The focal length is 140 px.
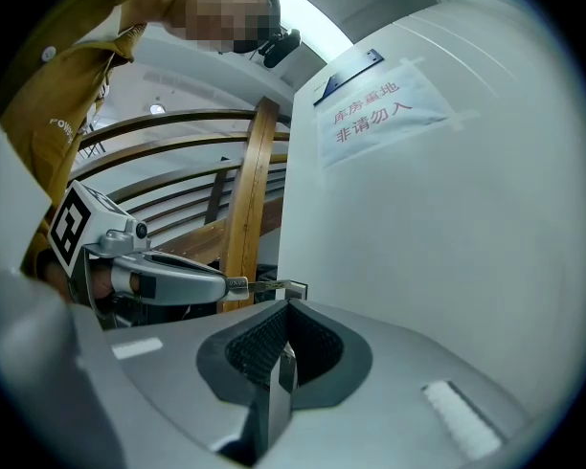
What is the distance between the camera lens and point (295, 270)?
367 millimetres

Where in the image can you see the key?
[262,287]

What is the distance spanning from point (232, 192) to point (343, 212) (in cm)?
68.7

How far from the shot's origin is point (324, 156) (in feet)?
1.195

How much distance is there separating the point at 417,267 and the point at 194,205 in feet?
7.707

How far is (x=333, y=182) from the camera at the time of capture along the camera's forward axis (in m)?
0.324

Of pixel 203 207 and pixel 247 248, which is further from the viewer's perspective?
pixel 203 207

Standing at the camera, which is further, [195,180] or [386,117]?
[195,180]

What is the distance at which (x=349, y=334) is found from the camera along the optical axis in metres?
0.061

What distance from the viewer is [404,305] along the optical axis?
0.552 ft

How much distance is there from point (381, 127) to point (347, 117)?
129mm

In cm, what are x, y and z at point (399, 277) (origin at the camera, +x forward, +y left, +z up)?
(18.4, -16.0, -6.4)

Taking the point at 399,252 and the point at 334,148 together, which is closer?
the point at 399,252

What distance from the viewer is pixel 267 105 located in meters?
0.948

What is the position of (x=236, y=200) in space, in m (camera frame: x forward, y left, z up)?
(0.700, 0.292, 0.175)

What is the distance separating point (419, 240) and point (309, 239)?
0.230m

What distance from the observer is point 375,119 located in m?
0.249

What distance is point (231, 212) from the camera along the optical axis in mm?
707
